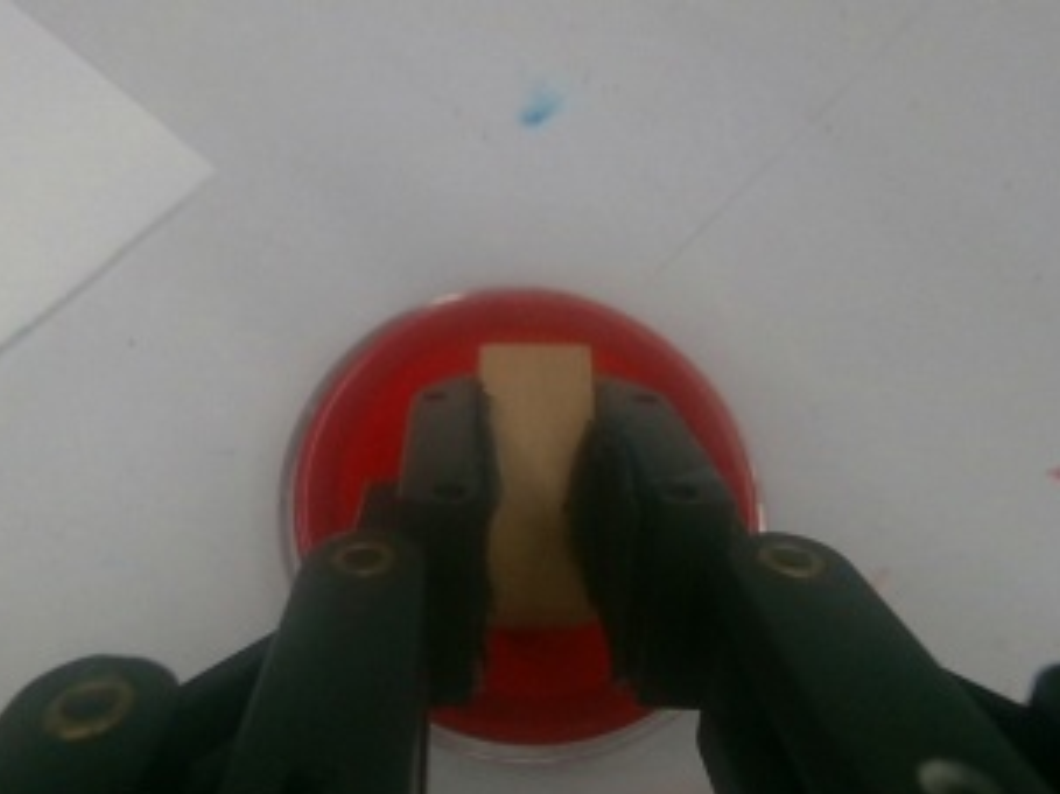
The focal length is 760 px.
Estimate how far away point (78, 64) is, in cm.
16.8
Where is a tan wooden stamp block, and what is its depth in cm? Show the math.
Pixel: (536, 473)
Edges: (534, 343), (538, 627)
Size in pixels = sqrt((538 - 534)^2 + (627 - 343)^2) = 284 px
True size: about 3.7 cm
Distance from the camera = focal length * true size / size in pixels = 760 * 3.7 / 284 = 9.9 cm
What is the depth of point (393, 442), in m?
0.13
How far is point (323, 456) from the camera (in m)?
0.12
